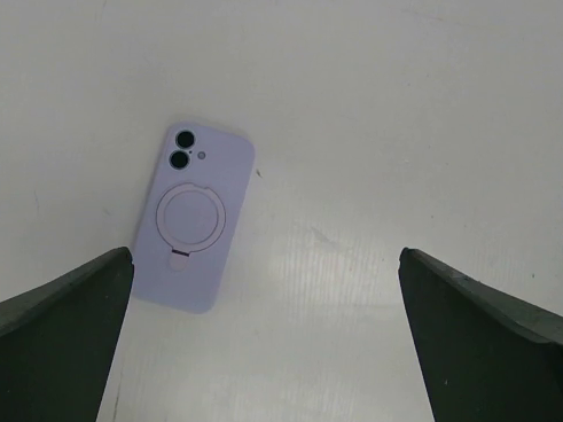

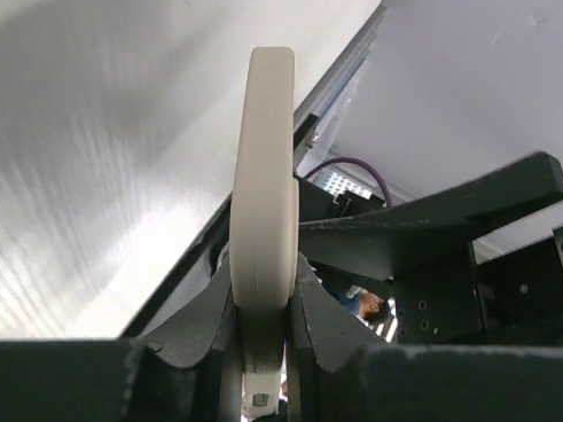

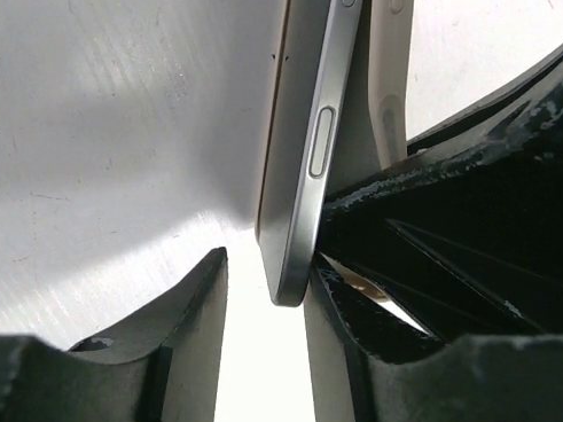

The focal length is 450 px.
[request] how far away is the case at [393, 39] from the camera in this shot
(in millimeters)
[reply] 105 millimetres
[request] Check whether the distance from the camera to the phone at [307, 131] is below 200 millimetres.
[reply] Yes
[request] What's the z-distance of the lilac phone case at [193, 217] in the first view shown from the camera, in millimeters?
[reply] 372 millimetres
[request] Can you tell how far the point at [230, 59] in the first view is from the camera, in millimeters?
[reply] 382 millimetres
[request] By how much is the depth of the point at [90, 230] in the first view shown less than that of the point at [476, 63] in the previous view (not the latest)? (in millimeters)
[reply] 227 millimetres
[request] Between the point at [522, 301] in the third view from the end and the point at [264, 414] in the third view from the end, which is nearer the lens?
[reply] The point at [522, 301] in the third view from the end
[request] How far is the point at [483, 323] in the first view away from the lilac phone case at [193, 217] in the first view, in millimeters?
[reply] 302 millimetres
